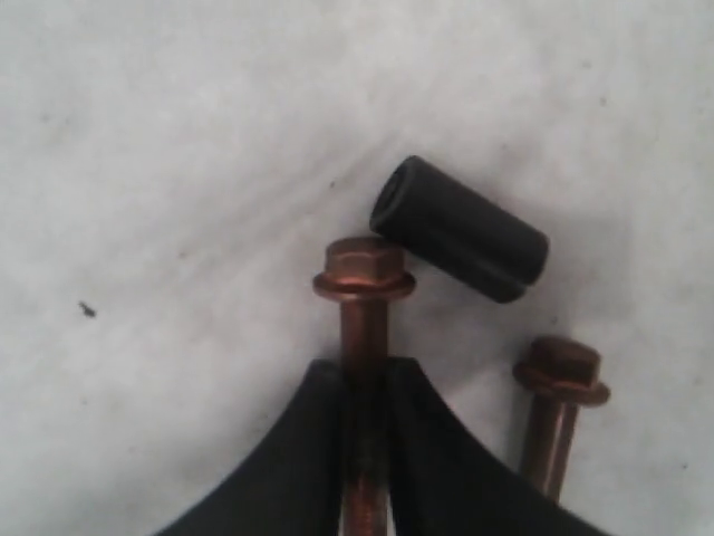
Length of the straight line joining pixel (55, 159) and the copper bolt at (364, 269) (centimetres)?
7.2 cm

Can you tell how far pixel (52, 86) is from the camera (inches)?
4.7 in

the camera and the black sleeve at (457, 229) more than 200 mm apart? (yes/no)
no

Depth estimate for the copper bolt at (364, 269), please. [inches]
4.3 in

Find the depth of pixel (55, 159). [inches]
4.8 in

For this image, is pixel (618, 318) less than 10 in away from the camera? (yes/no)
yes

